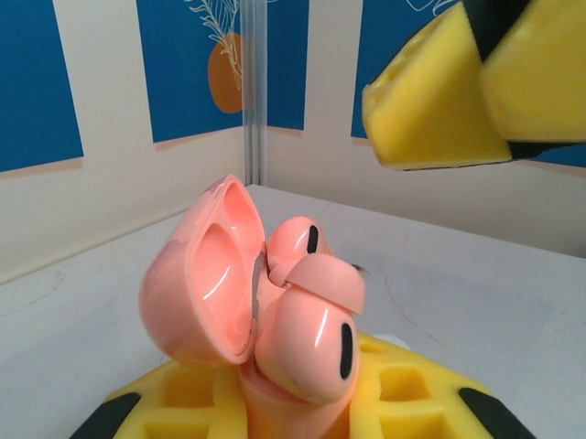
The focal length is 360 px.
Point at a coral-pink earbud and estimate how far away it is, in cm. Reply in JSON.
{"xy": [306, 349], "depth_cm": 5.2}
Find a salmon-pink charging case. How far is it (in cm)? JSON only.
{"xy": [196, 288], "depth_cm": 5.8}
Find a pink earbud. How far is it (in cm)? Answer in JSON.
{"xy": [298, 238], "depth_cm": 8.6}
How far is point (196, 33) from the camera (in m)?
0.653
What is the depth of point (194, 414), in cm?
6.0
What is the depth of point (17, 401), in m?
0.290
